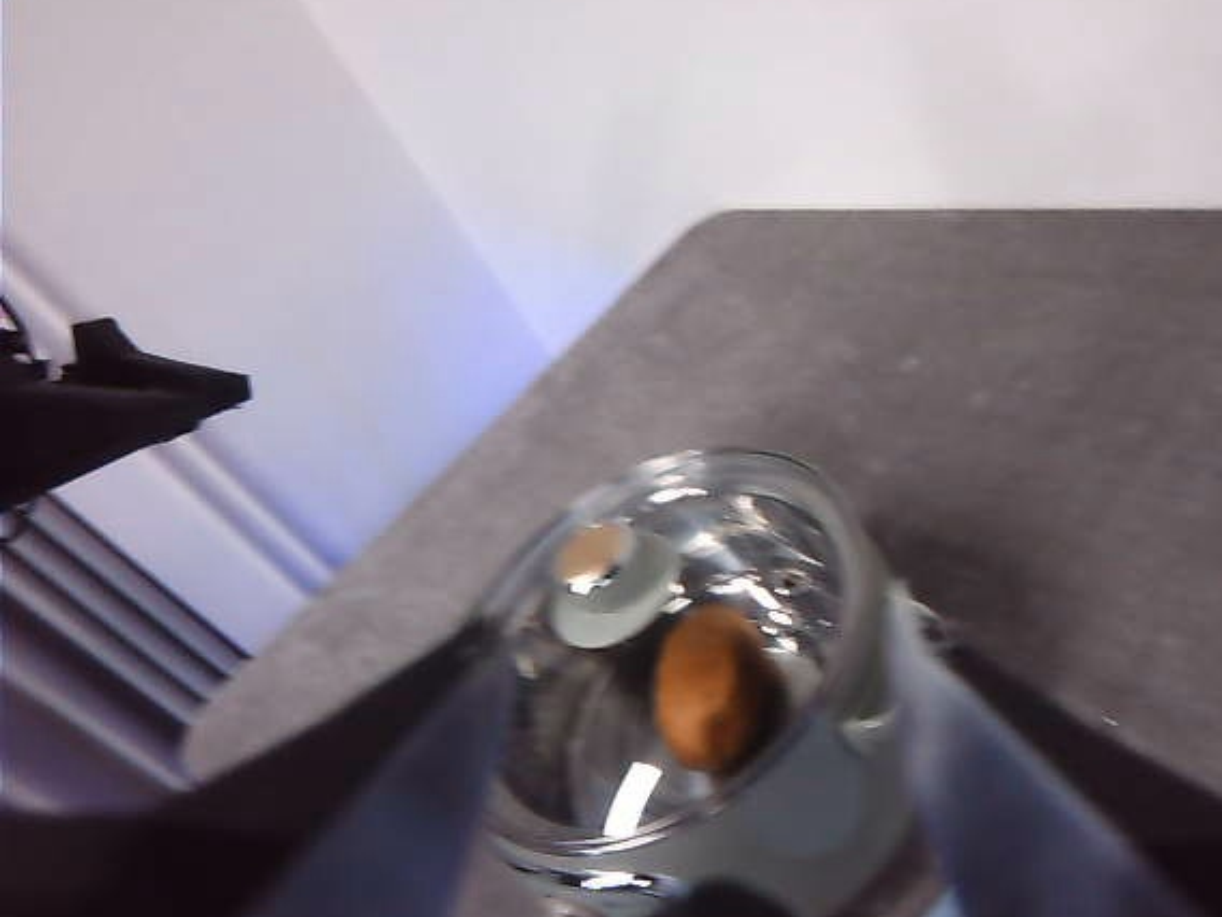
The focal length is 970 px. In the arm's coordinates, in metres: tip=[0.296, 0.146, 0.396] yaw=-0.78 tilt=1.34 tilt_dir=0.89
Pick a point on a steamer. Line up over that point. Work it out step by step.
Steamer: at (797, 816)
Where the gripper would land: below the image
Error right in the image ≈ -0.068 m
Error up in the image ≈ 0.155 m
Image right, in the arm's axes = (cos(yaw), sin(yaw)) = (cos(-0.78), sin(-0.78)) = (0.711, -0.703)
Image up, in the arm's axes = (-sin(yaw), cos(yaw)) = (0.703, 0.711)
Move = error right * image right + error up * image up = -0.068 * (0.711, -0.703) + 0.155 * (0.703, 0.711) = (0.061, 0.158) m
Goal = tip + move = (0.296, 0.146) + (0.061, 0.158) = (0.357, 0.304) m
Length of the move = sqrt(0.061^2 + 0.158^2) = 0.169 m
Lined up already (within 0.02 m)? 0.169 >= 0.02, so no
